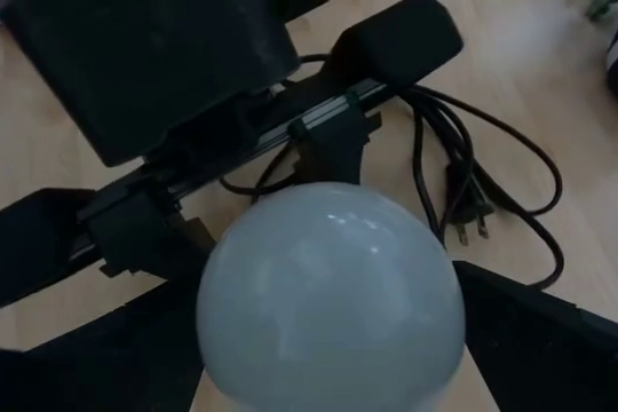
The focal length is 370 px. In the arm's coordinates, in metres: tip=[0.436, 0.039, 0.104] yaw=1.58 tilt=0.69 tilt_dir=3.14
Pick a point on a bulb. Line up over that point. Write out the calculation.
Bulb: at (331, 308)
Spot straight below the gripper: (335, 271)
Offset right in the image: about -0.005 m
Offset up in the image: about -0.013 m
Image right, in the arm's axes = (cos(yaw), sin(yaw)) = (cos(1.58), sin(1.58)) = (-0.009, 1.000)
Image up, in the arm's axes = (-sin(yaw), cos(yaw)) = (-1.000, -0.009)
Move = offset right * image right + offset up * image up = -0.005 * (-0.009, 1.000) + (-0.013) * (-1.000, -0.009) = (0.013, -0.005) m
New position = tip + move = (0.436, 0.039) + (0.013, -0.005) = (0.449, 0.034) m
Length of the move = sqrt(0.013^2 + (-0.005)^2) = 0.014 m
Lined up to begin with (within 0.02 m)? 0.014 < 0.02, so yes
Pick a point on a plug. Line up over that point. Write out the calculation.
Plug: at (473, 210)
Spot straight below the gripper: (335, 271)
Offset right in the image: about 0.098 m
Offset up in the image: about 0.056 m
Image right, in the arm's axes = (cos(yaw), sin(yaw)) = (cos(1.58), sin(1.58)) = (-0.009, 1.000)
Image up, in the arm's axes = (-sin(yaw), cos(yaw)) = (-1.000, -0.009)
Move = offset right * image right + offset up * image up = 0.098 * (-0.009, 1.000) + 0.056 * (-1.000, -0.009) = (-0.057, 0.097) m
New position = tip + move = (0.436, 0.039) + (-0.057, 0.097) = (0.379, 0.136) m
Length of the move = sqrt((-0.057)^2 + 0.097^2) = 0.113 m
Lined up to begin with (within 0.02 m)? 0.113 >= 0.02, so no
